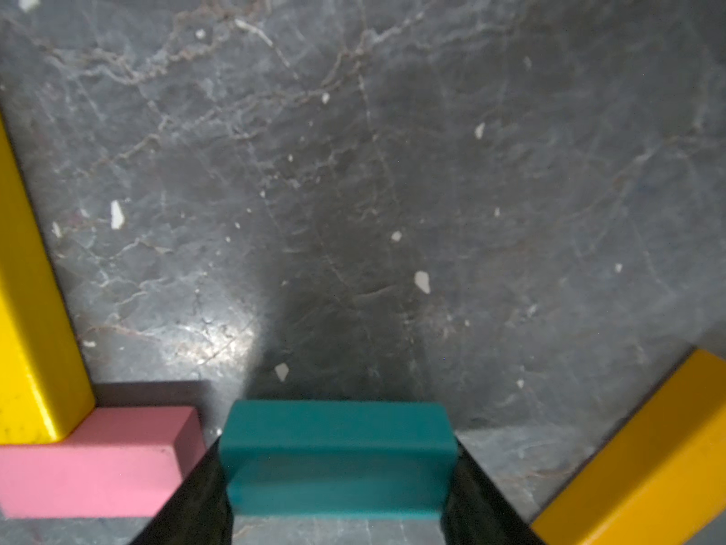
Depth of the teal block at (338, 424) from the viewer?
A) 3.8cm
B) 8.3cm
B
At what distance from the camera does pixel (335, 294) appear?
A) 8.8cm
B) 13.0cm
A
How much distance separates the camera from pixel (129, 310)?
A) 12.6cm
B) 8.6cm
C) 27.1cm
D) 18.5cm
B
please estimate depth for pixel (188, 452)
A) 9.4cm
B) 4.7cm
A
Give me the depth of pixel (350, 377).
A) 9.7cm
B) 4.7cm
A
What is the true 3D distance from the teal block at (338, 424) to pixel (188, 452)?
A) 3.0cm
B) 5.2cm
B
